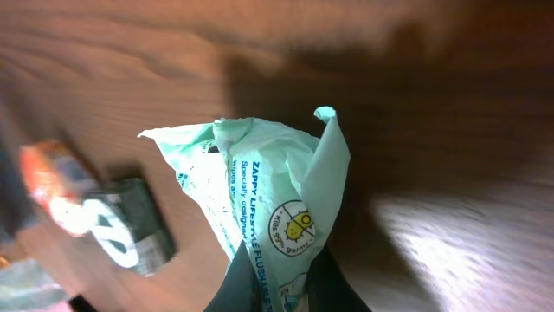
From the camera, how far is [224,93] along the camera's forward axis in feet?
0.387

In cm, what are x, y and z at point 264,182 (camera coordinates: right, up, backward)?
(-0.2, -0.7, -7.0)

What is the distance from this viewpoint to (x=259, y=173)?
7.0 cm

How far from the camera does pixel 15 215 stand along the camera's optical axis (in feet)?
1.410

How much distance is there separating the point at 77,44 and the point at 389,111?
7.53 inches

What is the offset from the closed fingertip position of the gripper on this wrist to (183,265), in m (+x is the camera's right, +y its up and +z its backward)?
(-0.065, -0.045, -0.108)

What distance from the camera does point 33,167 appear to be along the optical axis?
0.749 feet

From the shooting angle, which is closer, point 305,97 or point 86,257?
point 305,97

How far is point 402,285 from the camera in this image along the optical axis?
103 mm

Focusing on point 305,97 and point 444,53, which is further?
point 305,97

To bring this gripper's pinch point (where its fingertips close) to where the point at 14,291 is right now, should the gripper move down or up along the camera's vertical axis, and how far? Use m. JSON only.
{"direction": "down", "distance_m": 0.321}

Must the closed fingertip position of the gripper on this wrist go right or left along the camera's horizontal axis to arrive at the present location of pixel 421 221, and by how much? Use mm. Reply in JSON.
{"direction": "right", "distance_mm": 48}

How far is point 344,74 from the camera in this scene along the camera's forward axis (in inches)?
3.41

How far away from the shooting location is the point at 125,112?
17.1 cm

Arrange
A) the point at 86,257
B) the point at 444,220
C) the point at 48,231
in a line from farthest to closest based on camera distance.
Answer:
the point at 48,231 > the point at 86,257 > the point at 444,220

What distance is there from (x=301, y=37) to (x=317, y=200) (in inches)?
2.08

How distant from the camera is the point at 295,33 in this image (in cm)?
9.1

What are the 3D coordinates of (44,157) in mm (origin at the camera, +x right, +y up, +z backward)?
(-190, -2, -230)

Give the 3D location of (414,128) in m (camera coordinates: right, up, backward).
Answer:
(0.040, 0.008, -0.081)

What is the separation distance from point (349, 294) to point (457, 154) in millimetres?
49

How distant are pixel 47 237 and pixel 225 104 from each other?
53.2cm

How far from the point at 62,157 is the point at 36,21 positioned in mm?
105

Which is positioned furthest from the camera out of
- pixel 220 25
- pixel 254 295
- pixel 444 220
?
pixel 220 25

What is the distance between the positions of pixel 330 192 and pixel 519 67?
5.2 cm

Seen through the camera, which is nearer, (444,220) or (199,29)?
(444,220)

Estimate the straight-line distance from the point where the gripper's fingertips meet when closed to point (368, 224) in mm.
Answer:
36

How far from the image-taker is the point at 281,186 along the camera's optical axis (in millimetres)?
70
